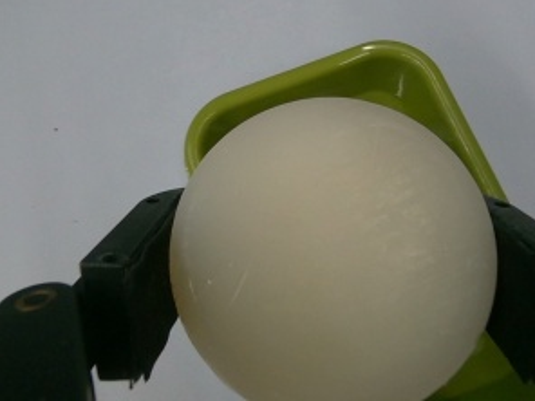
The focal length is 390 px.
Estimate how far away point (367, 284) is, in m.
0.069
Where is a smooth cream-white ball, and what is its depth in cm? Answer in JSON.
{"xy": [333, 264], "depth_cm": 7.0}
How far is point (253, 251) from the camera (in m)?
0.072
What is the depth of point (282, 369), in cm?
7.0
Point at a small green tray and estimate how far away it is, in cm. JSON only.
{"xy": [382, 71], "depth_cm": 14.2}
